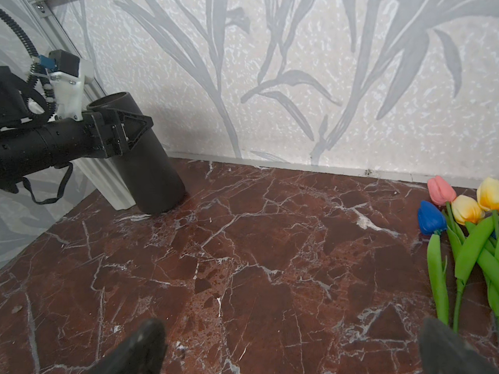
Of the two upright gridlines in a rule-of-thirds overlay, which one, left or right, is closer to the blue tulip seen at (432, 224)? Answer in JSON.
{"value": "right"}
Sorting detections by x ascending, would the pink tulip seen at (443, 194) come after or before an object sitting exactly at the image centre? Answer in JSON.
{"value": "after"}
